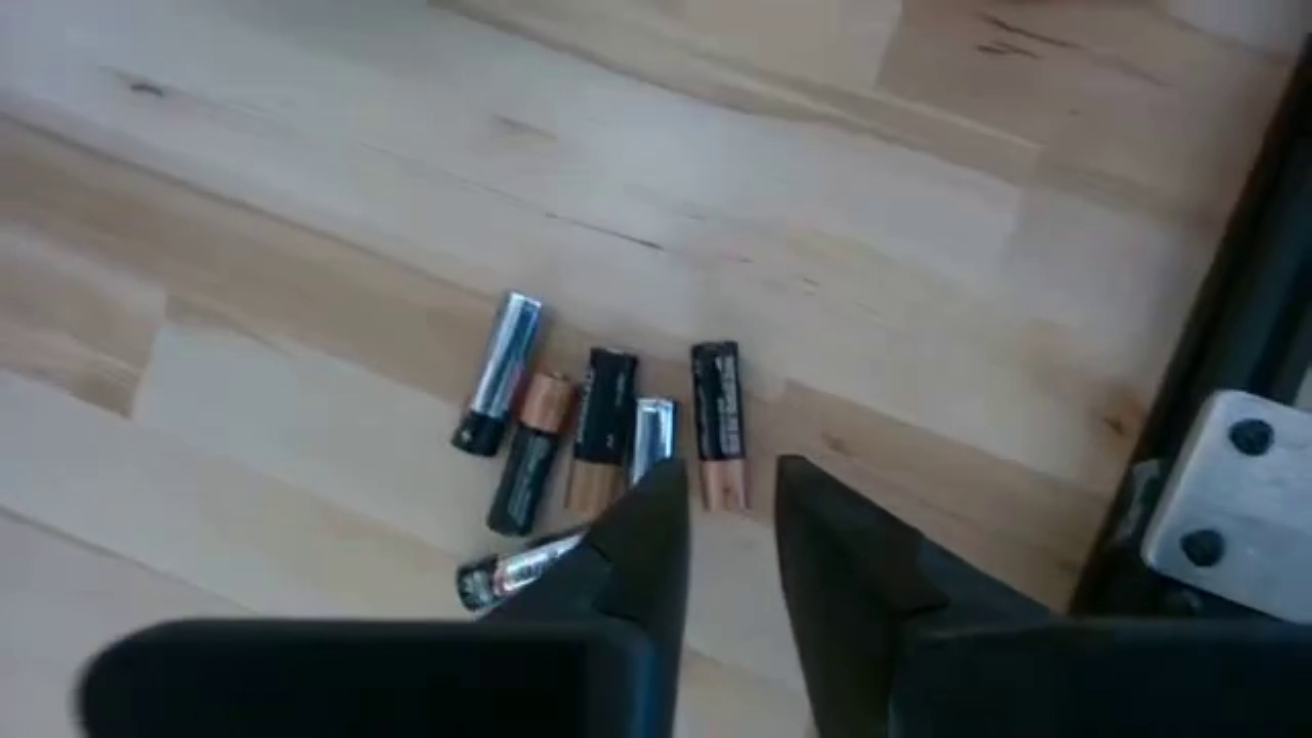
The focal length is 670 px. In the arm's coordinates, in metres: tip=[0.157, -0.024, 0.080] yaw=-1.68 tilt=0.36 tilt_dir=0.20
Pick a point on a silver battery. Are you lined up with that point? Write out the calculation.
Silver battery: at (659, 408)
Going straight down, the gripper lands at: (733, 436)
Gap right in the image ≈ -0.021 m
Gap up in the image ≈ 0.008 m
Image right, in the arm's axes = (cos(yaw), sin(yaw)) = (cos(-1.68), sin(-1.68)) = (-0.109, -0.994)
Image up, in the arm's axes = (-sin(yaw), cos(yaw)) = (0.994, -0.109)
Move = gap right × image right + gap up × image up = -0.021 × (-0.109, -0.994) + 0.008 × (0.994, -0.109) = (0.010, 0.020) m
New position = tip + move = (0.157, -0.024) + (0.010, 0.020) = (0.167, -0.004) m
Distance to move = √(0.010² + 0.020²) = 0.022 m
Lined up (within 0.02 m)? 0.022 ≥ 0.02, so no
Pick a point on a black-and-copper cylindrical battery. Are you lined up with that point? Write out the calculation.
Black-and-copper cylindrical battery: at (548, 396)
Going straight down, the gripper lands at: (733, 436)
Gap right in the image ≈ -0.053 m
Gap up in the image ≈ 0.011 m
Image right, in the arm's axes = (cos(yaw), sin(yaw)) = (cos(-1.68), sin(-1.68)) = (-0.109, -0.994)
Image up, in the arm's axes = (-sin(yaw), cos(yaw)) = (0.994, -0.109)
Move = gap right × image right + gap up × image up = -0.053 × (-0.109, -0.994) + 0.011 × (0.994, -0.109) = (0.017, 0.051) m
New position = tip + move = (0.157, -0.024) + (0.017, 0.051) = (0.174, 0.027) m
Distance to move = √(0.017² + 0.051²) = 0.054 m
Lined up (within 0.02 m)? 0.054 ≥ 0.02, so no
